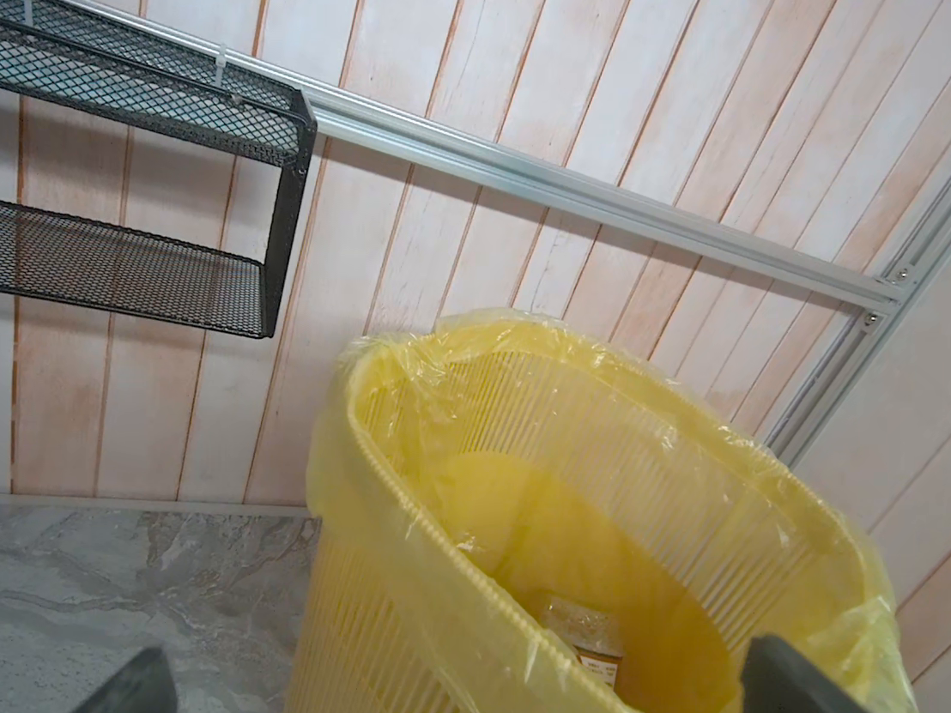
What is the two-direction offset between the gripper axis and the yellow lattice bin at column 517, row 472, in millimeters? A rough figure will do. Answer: Right by 42 millimetres; down by 192 millimetres.
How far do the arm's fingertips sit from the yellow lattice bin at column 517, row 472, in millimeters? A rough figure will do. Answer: 345 millimetres.
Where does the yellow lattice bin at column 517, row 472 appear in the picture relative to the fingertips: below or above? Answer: Above.
